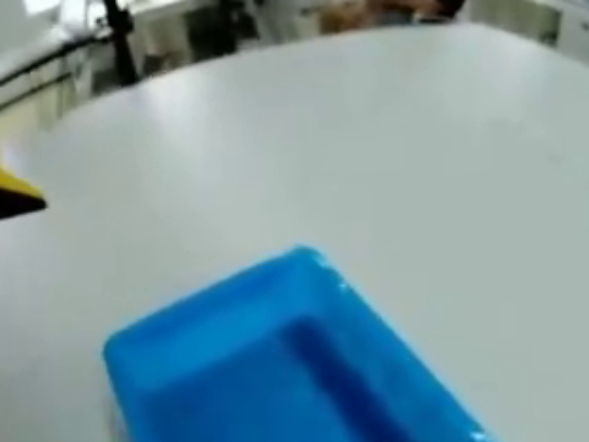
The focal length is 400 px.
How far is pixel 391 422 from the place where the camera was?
18.0 centimetres

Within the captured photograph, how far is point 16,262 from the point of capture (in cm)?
30.8

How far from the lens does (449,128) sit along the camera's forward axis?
17.19 inches

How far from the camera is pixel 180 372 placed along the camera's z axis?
209 mm

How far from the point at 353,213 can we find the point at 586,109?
500mm

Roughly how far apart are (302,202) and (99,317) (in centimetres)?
18.6

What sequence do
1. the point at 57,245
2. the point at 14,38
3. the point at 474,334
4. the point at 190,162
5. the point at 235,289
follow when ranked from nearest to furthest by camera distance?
the point at 235,289 < the point at 474,334 < the point at 57,245 < the point at 190,162 < the point at 14,38

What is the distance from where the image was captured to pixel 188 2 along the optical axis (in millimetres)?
1800

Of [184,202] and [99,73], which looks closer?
[184,202]

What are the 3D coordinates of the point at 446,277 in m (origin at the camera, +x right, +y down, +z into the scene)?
(0.106, 0.038, 0.264)

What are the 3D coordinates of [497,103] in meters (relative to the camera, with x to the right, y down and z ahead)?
(0.282, -0.173, 0.499)

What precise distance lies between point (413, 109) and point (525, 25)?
2.86m

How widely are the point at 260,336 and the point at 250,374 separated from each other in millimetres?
24

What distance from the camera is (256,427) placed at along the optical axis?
7.43 inches

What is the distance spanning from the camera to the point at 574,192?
0.34 meters

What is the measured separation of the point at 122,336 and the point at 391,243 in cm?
19.9

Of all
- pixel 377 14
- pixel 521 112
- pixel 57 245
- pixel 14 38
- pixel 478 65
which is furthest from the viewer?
pixel 14 38

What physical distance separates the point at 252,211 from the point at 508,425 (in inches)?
9.79

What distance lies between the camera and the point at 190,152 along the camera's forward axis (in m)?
0.42

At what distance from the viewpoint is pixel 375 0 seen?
1.82m

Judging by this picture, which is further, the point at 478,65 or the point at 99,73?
the point at 99,73

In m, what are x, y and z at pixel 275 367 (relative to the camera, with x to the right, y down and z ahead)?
(-0.011, 0.082, 0.216)

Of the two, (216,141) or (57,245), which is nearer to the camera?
(57,245)
